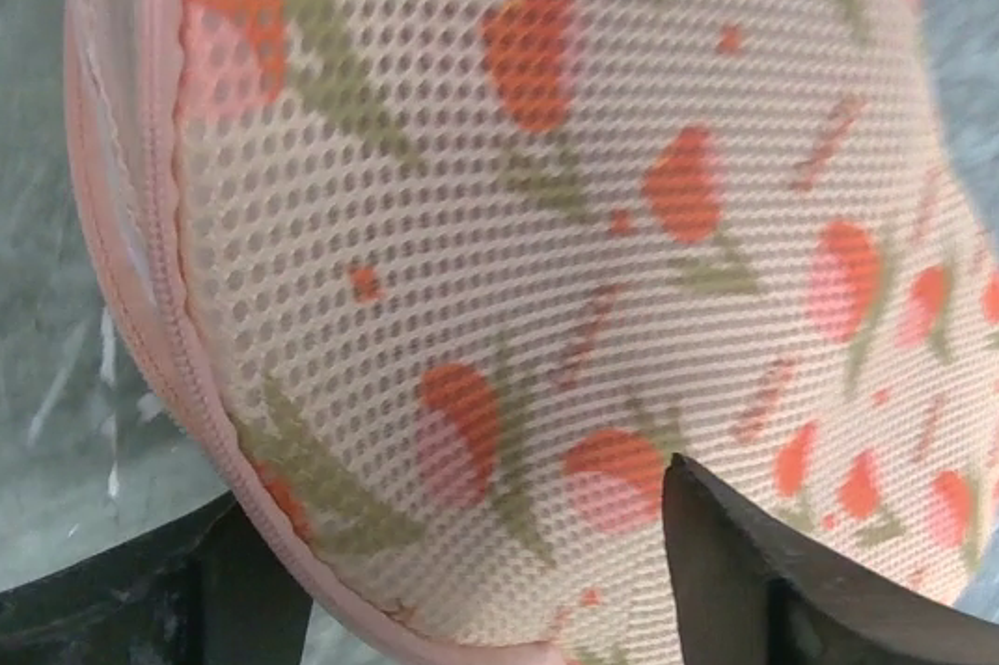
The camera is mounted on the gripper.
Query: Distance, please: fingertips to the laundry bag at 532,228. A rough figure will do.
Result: ~2 inches
